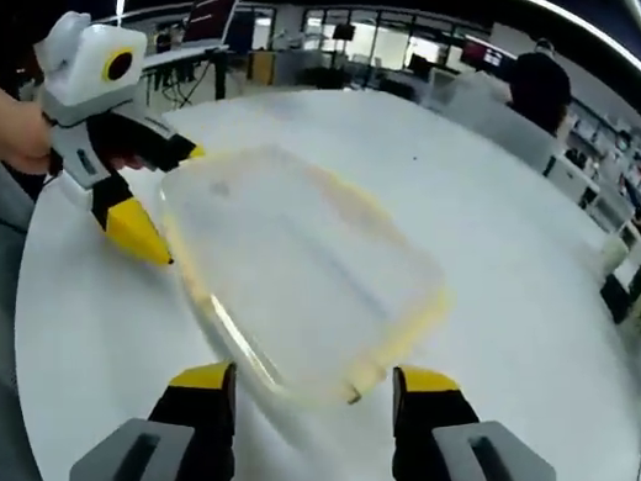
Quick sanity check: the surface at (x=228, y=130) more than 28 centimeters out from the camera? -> Yes
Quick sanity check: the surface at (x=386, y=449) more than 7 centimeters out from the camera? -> Yes
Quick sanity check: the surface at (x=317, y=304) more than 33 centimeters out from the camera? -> No
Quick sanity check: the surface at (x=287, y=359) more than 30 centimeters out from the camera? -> No
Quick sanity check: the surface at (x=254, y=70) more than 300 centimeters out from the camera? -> Yes
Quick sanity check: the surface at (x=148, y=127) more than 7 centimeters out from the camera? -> Yes
